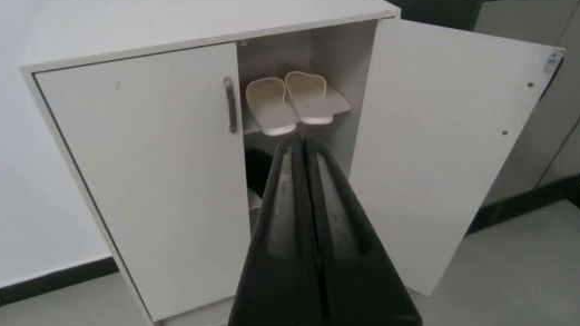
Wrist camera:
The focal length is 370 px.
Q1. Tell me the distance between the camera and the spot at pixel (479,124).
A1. 51.9 centimeters

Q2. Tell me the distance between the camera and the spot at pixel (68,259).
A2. 84.8 centimeters

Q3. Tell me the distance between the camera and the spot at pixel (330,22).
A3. 45.4 centimeters

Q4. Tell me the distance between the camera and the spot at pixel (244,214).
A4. 62.5 centimeters

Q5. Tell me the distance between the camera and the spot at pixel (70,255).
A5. 84.4 centimeters

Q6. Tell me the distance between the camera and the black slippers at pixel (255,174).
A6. 75.6 centimeters

